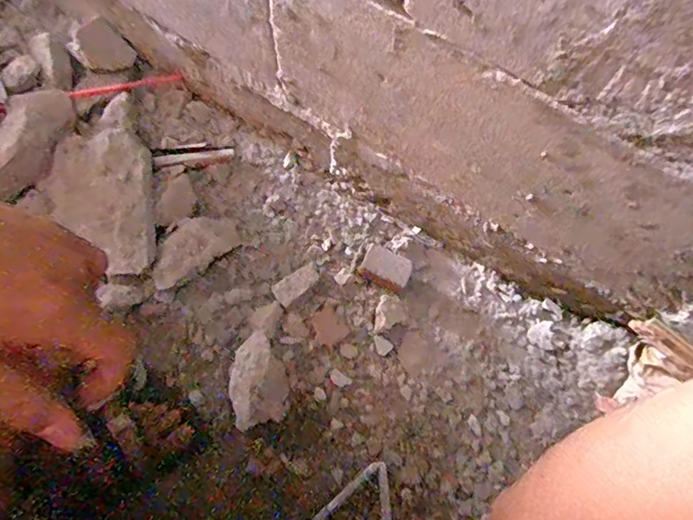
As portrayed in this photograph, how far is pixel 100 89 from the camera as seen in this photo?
0.694m

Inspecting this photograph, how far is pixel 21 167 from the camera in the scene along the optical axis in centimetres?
61.3

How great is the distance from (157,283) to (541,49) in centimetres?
51.1

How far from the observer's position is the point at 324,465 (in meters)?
0.614

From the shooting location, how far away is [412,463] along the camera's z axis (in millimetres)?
609

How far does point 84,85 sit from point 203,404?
18.93 inches

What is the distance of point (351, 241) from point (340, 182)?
3.50 inches

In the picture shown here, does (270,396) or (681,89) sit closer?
(681,89)

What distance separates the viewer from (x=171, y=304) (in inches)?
24.82

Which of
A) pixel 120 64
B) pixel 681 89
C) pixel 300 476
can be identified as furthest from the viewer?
pixel 120 64

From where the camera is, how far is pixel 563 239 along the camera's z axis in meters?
0.480

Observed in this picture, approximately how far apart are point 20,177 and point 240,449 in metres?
0.448

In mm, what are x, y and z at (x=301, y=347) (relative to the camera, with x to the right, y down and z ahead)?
(-61, 117, 646)

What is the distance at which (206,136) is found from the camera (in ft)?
2.356

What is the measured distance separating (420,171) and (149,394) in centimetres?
43.1

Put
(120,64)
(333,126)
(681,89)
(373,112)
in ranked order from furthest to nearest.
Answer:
(120,64) > (333,126) > (373,112) > (681,89)

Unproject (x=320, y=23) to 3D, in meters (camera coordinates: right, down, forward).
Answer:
(-0.022, -0.200, 0.408)

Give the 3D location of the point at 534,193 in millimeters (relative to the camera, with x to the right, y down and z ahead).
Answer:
(173, -61, 443)

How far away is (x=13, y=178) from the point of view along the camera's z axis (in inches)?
24.16

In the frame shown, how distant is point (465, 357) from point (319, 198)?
298mm

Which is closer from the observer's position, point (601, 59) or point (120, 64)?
point (601, 59)

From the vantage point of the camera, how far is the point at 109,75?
69.3cm

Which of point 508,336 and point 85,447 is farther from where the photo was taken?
point 508,336
